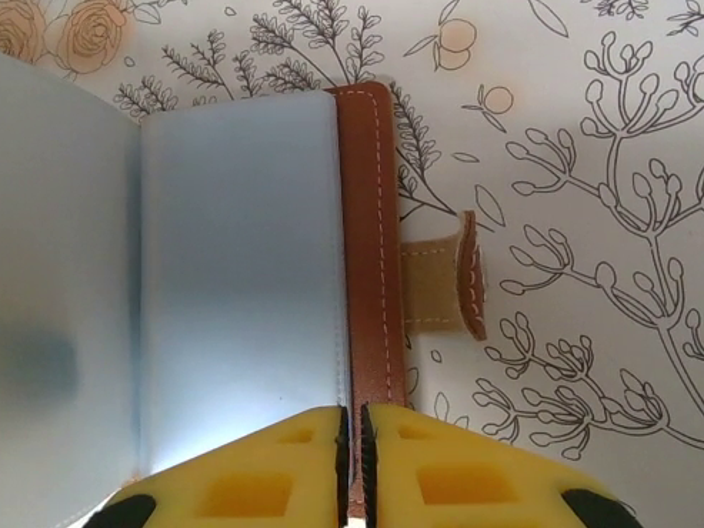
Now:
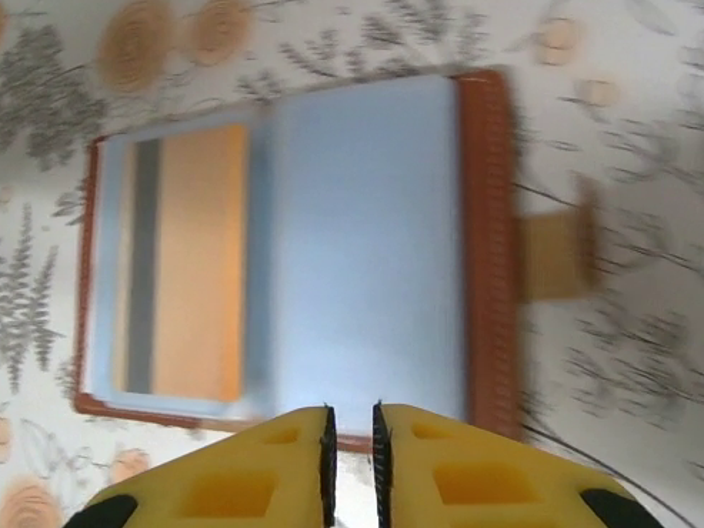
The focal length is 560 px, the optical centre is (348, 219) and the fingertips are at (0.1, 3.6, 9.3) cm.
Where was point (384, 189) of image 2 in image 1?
[268, 211]
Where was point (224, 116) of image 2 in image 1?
[99, 129]
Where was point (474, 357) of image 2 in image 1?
[361, 389]
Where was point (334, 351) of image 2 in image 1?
[220, 386]
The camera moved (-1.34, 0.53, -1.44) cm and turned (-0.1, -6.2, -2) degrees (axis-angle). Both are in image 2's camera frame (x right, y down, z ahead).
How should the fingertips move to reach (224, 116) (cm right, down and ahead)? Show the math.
In image 1: (99, 129)
Lens distortion: small
Corrected for the turn = (99, 129) rotated by (0.1, 6.2, 2) degrees = (172, 124)
Parallax in x = 172 - 224 = -52 px
Pixels from centre = 172 - 348 = -176 px
Depth = (focal length × move right - pixels from centre × move ahead) / parallax = (560 × (-1.34) - (-176) × (-1.44)) / (-52) = (-750.4 - 253.44) / (-52) = -1003.84 / (-52) = 19.3 cm
Right of the camera = (x - centre x) × depth / focal length = (224 - 348) × 19.3 / 560 = -4.3 cm
Down from the camera = (y - centre y) × depth / focal length = (116 - 219) × 19.3 / 560 = -3.5 cm
From the fingertips = (right, down, depth) - fingertips = (-4.3, -3.5, 19.3) - (0.1, 3.6, 9.3) = (-4.4, -7.1, 10.0) cm
Between the fingers? no
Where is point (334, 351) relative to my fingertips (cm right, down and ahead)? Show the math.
In image 1: (220, 386)
Lens distortion: small
Corrected for the turn = (220, 386) rotated by (0.1, 6.2, 2) degrees = (277, 378)
Parallax in x = 277 - 334 = -57 px
Pixels from centre = 277 - 348 = -71 px
Depth = (focal length × move right - pixels from centre × move ahead) / parallax = (560 × (-1.34) - (-71) × (-1.44)) / (-57) = (-750.4 - 102.24) / (-57) = -852.64 / (-57) = 15.0 cm
Right of the camera = (x - centre x) × depth / focal length = (334 - 348) × 15.0 / 560 = -0.4 cm
Down from the camera = (y - centre y) × depth / focal length = (351 - 219) × 15.0 / 560 = 3.5 cm
From the fingertips = (right, down, depth) - fingertips = (-0.4, 3.5, 15.0) - (0.1, 3.6, 9.3) = (-0.5, -0.1, 5.7) cm
Between the fingers? no
